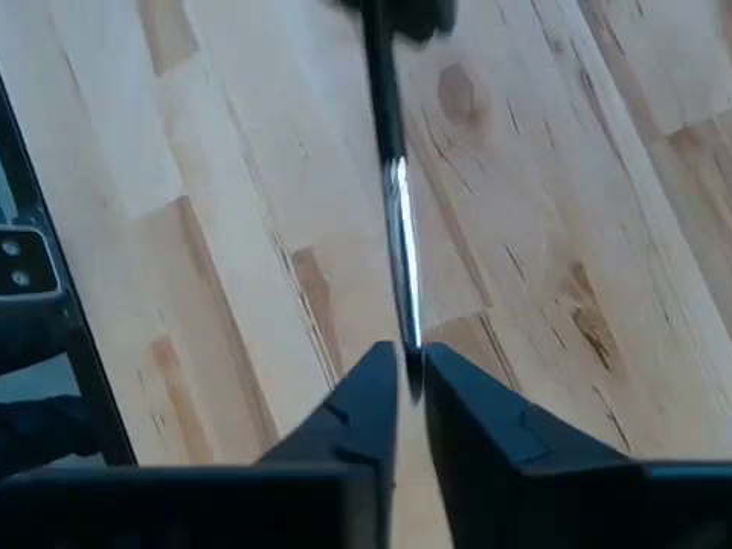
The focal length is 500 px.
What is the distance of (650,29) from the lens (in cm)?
21.9

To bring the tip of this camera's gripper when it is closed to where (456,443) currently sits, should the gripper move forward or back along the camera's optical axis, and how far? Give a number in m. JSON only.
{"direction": "back", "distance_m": 0.028}

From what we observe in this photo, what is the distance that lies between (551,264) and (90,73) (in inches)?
11.26

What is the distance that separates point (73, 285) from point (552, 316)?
278 millimetres

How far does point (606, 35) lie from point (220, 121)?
19.9 centimetres

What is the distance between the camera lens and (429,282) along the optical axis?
24.8cm

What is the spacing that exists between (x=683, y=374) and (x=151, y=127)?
304 millimetres

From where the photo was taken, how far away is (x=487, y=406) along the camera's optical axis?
0.075m

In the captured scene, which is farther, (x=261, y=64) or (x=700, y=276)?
(x=261, y=64)

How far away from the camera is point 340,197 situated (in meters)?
0.259

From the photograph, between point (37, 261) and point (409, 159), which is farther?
point (37, 261)

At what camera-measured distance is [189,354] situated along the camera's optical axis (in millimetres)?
286

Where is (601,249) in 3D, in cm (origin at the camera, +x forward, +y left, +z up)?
(22.7, -10.8, 1.2)

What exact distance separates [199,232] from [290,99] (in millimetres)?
90

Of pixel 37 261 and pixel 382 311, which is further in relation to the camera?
pixel 37 261

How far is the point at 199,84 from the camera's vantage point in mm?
279

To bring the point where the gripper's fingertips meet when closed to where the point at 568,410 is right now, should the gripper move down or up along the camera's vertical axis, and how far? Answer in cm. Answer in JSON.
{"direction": "down", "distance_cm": 4.6}

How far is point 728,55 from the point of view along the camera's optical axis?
21.1 cm

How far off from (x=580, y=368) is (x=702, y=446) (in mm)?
61

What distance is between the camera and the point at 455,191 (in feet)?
0.799

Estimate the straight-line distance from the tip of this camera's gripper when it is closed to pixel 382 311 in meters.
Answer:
0.146

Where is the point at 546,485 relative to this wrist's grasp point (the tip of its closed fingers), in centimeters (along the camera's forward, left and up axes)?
(-5.6, -0.8, -0.4)

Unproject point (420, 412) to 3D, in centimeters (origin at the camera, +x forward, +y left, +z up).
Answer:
(25.1, -2.7, -7.0)

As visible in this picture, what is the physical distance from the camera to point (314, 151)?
0.860 ft

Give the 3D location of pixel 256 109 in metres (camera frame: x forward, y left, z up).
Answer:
(0.270, 0.059, 0.090)
